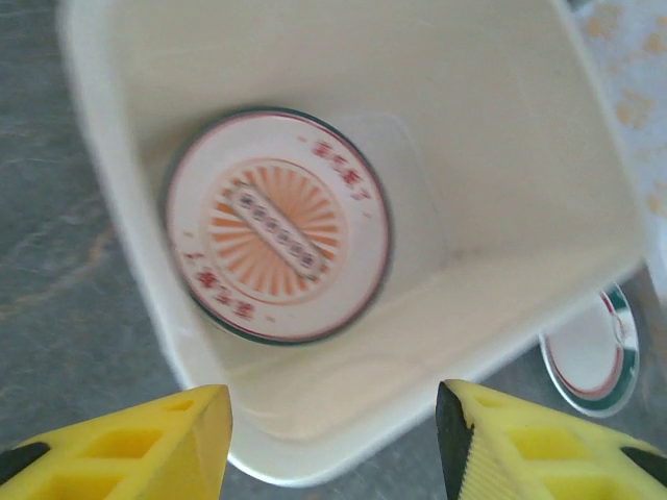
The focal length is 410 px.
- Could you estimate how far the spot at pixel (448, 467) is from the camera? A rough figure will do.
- approximately 85mm
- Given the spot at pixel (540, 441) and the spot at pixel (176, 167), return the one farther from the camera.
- the spot at pixel (176, 167)
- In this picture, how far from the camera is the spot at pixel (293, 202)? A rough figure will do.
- approximately 320mm
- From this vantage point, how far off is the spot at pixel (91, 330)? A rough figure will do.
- approximately 288mm
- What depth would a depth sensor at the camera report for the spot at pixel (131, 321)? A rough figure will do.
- approximately 300mm
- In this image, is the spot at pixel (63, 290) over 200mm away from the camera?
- yep
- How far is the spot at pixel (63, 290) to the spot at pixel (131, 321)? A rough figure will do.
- approximately 50mm
